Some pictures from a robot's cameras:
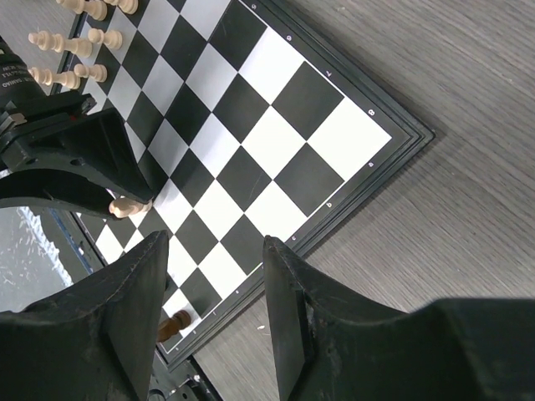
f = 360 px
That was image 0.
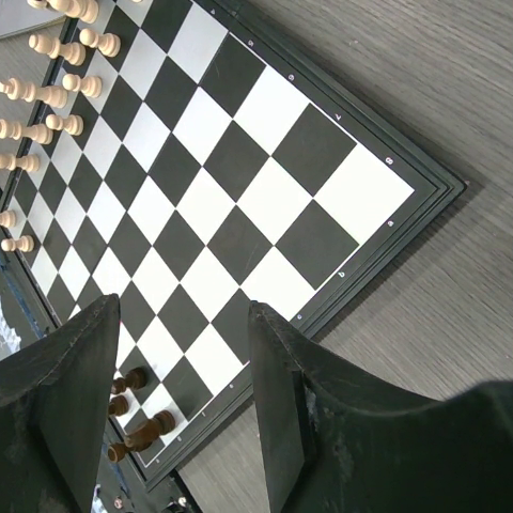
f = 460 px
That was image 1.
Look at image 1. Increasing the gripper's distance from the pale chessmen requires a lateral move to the right.
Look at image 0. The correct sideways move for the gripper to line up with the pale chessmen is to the left.
